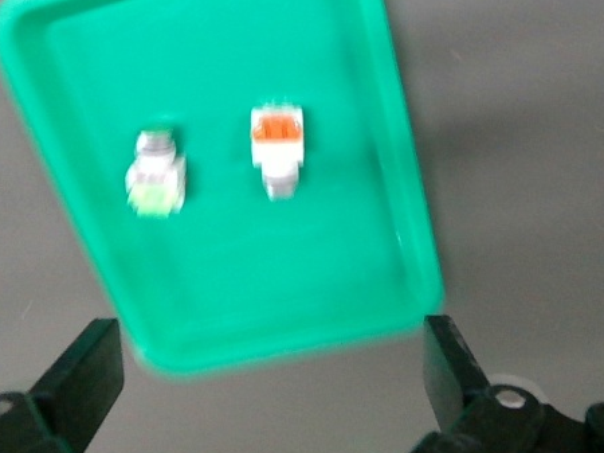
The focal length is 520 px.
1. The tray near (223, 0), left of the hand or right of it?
left
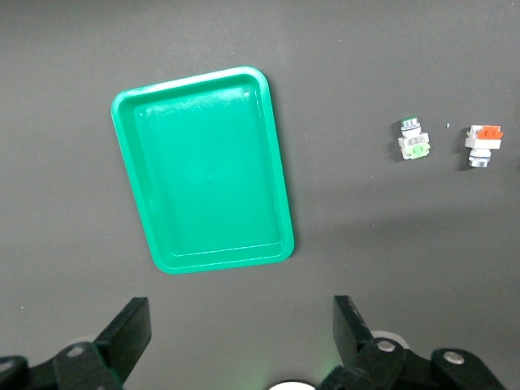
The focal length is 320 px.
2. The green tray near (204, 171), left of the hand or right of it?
left
